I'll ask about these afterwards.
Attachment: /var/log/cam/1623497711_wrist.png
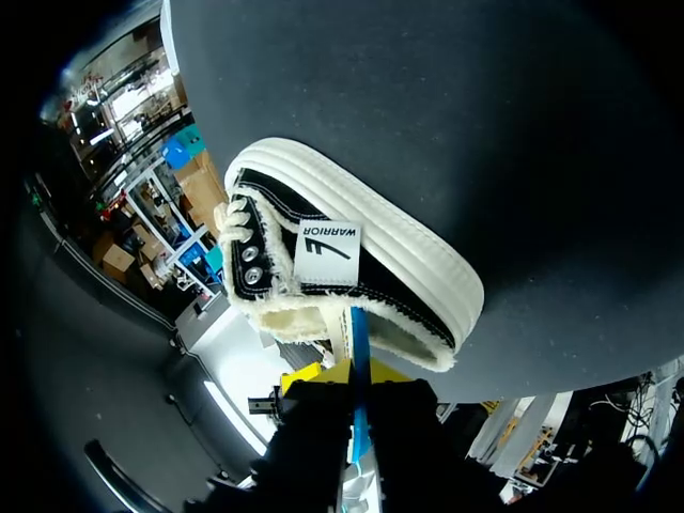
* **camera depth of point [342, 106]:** 9.8 cm
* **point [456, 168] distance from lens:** 8.4 cm
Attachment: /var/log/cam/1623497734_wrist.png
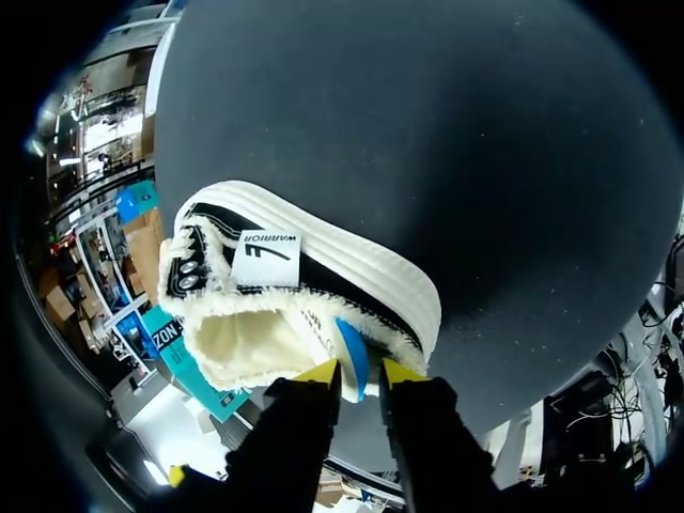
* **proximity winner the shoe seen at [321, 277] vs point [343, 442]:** the shoe seen at [321, 277]
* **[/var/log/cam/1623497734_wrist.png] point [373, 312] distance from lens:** 9.6 cm
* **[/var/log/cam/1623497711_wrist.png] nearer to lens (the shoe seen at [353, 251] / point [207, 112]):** the shoe seen at [353, 251]
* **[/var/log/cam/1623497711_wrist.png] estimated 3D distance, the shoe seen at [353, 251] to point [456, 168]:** 6.5 cm
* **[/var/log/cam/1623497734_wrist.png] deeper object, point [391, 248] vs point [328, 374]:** point [391, 248]
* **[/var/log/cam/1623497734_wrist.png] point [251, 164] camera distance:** 15.0 cm
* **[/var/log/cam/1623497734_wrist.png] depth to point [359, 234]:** 13.4 cm
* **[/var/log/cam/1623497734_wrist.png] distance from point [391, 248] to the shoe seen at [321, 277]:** 4.6 cm
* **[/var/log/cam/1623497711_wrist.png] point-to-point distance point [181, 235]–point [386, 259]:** 282.3 cm
